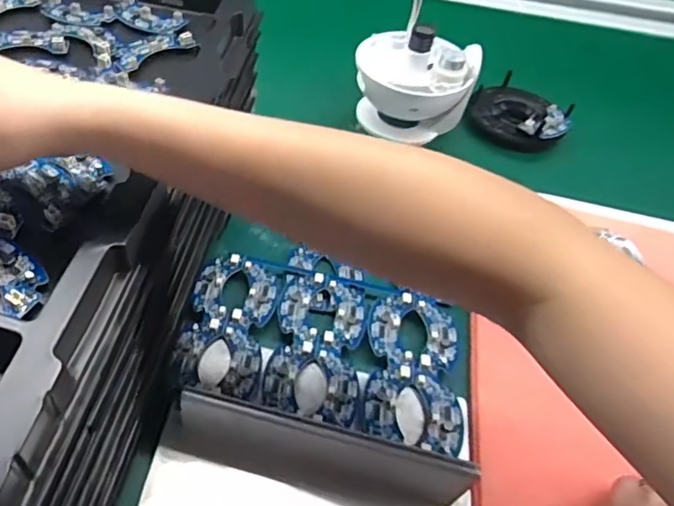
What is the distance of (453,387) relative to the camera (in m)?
0.444

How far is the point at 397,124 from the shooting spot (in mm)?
646

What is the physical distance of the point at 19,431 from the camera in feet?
0.651

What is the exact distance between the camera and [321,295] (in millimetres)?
462

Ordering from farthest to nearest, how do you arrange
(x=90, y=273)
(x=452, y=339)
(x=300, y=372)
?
(x=452, y=339)
(x=300, y=372)
(x=90, y=273)

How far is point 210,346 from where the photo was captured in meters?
0.409

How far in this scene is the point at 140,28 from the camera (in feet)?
1.344

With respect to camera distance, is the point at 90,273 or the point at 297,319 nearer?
the point at 90,273

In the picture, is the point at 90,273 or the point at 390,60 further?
the point at 390,60

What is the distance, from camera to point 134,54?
0.383 meters

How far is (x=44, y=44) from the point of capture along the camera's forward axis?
0.372m

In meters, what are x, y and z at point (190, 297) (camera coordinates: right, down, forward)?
(-0.117, 0.034, 0.427)

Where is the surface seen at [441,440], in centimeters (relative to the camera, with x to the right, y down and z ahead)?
(6.3, 12.1, 40.4)

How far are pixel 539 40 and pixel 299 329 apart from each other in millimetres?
933

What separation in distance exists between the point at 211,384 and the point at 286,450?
7.0 centimetres

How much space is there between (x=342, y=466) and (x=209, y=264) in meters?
0.182

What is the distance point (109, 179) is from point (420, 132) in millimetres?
414

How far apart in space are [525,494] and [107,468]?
27.3 cm

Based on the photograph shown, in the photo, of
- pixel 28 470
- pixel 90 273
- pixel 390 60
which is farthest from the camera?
pixel 390 60

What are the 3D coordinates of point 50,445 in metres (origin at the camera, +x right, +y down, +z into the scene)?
(-0.120, 0.080, 0.219)

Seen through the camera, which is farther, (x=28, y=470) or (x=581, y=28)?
(x=581, y=28)

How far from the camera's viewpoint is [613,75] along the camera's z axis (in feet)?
3.591
